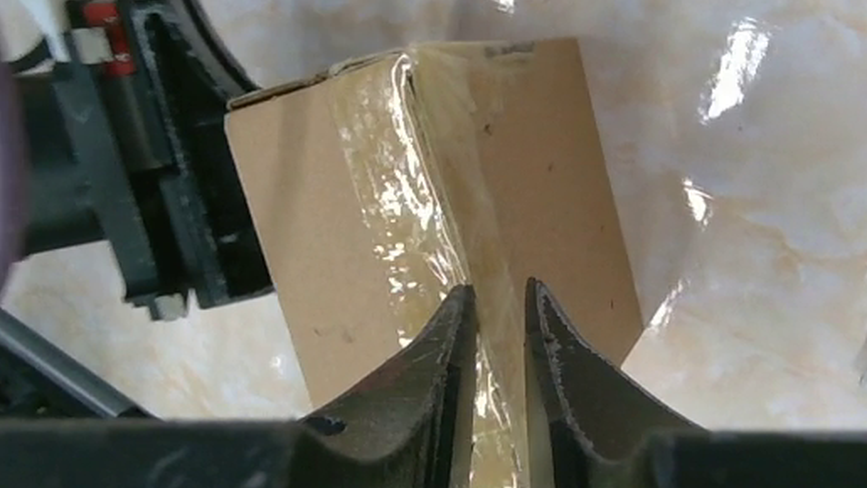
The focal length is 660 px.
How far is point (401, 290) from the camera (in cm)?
16.0
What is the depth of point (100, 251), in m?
0.39
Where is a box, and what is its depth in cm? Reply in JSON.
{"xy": [413, 172], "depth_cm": 14.8}
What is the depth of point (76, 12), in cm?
17.9
